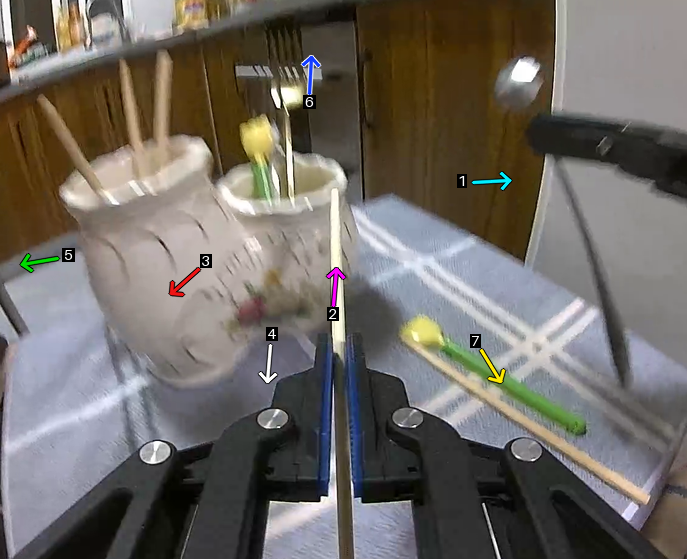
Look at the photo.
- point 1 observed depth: 46.3 centimeters
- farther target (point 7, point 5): point 5
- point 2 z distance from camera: 15.2 centimeters
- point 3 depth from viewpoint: 17.0 centimeters
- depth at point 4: 22.4 centimeters
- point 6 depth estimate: 71.2 centimeters
